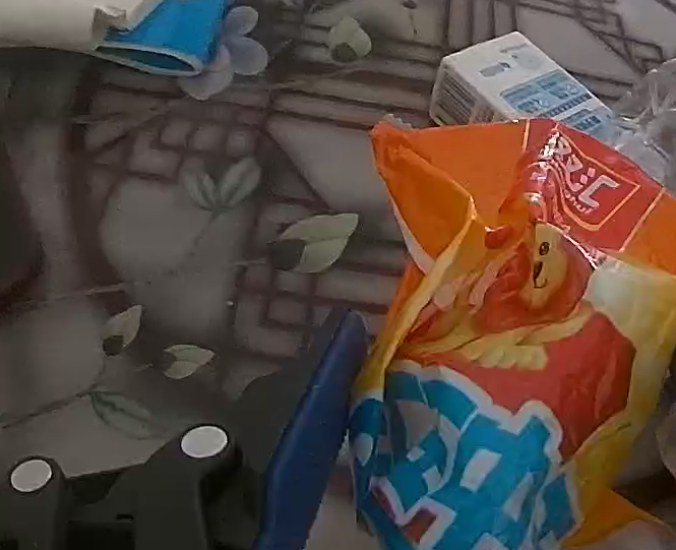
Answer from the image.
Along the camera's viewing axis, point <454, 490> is 9 cm out.
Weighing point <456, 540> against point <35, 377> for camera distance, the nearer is point <456, 540>.
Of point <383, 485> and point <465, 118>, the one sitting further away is point <465, 118>.
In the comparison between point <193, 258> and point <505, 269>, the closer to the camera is point <505, 269>.
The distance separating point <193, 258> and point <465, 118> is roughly 14 cm.
